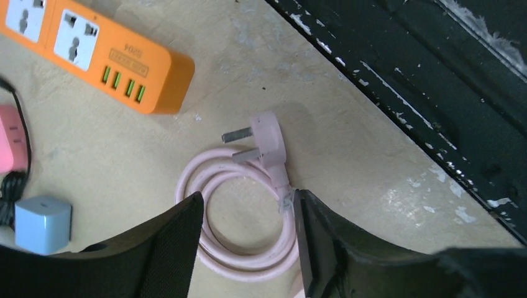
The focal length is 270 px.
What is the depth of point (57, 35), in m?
0.195
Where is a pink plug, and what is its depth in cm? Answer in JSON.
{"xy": [268, 138], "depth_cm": 18.5}
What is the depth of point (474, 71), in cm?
15.4
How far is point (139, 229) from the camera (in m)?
0.089
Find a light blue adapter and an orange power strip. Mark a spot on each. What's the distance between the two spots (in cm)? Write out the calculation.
Light blue adapter: at (43, 223), depth ≈ 23.8 cm
Orange power strip: at (105, 53), depth ≈ 18.7 cm
Difference in the image plane ≈ 16.1 cm
Depth difference = 23.8 - 18.7 = 5.1 cm
Total distance = sqrt(difference in the image plane^2 + depth difference^2) = sqrt(16.1^2 + 5.1^2) = 16.9 cm
